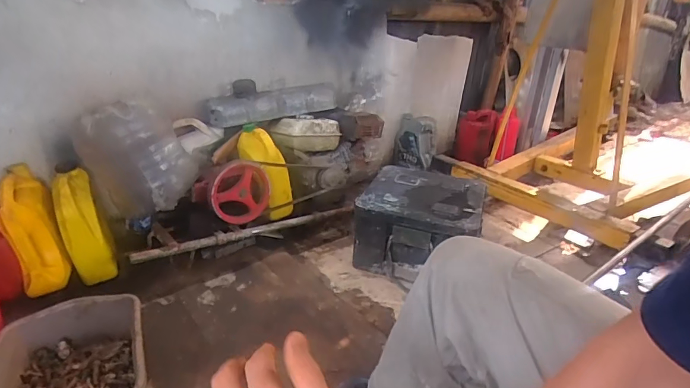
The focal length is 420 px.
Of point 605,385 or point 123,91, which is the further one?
point 123,91

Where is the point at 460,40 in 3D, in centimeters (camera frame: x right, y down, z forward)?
(55.3, -73.7, 199.4)

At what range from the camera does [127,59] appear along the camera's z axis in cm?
120.8

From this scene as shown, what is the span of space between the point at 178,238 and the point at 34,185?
1.269 feet

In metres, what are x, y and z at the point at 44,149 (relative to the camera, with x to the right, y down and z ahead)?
(-0.856, -0.126, 1.186)

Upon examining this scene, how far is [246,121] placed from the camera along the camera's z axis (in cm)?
139.3

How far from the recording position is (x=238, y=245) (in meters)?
1.342

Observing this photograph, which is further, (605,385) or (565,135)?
(565,135)

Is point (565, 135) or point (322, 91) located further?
point (565, 135)

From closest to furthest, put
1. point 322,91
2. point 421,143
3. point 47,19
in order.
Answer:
point 47,19, point 322,91, point 421,143

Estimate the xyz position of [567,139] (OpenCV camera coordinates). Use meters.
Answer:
(1.160, -0.286, 2.169)

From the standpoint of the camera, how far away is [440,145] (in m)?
2.267

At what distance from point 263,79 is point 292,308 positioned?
2.614 ft

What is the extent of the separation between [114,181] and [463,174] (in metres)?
1.252

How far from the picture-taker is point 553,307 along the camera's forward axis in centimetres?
43.6

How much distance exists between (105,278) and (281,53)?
0.909 metres

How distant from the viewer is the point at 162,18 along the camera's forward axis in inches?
46.03

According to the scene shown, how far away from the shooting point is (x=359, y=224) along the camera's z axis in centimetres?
125.7

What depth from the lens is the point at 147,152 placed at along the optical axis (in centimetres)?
110.9

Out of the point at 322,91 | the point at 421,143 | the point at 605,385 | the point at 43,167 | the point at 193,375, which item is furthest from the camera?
the point at 421,143

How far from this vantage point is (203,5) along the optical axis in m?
1.207

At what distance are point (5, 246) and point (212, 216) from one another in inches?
19.57

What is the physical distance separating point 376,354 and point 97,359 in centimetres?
61.2
